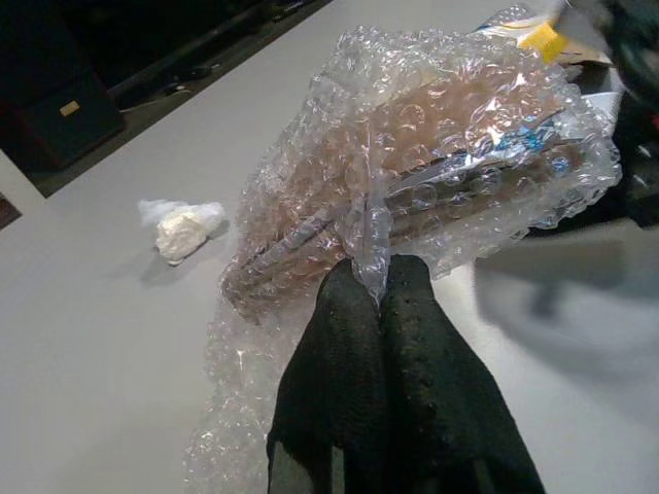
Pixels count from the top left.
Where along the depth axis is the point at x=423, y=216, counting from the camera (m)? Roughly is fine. 0.10 metres
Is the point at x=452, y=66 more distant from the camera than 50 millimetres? yes
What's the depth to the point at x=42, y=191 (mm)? 926 millimetres
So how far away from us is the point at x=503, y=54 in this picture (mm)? 106 millimetres
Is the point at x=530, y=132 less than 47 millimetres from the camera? no
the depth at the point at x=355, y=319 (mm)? 70 millimetres
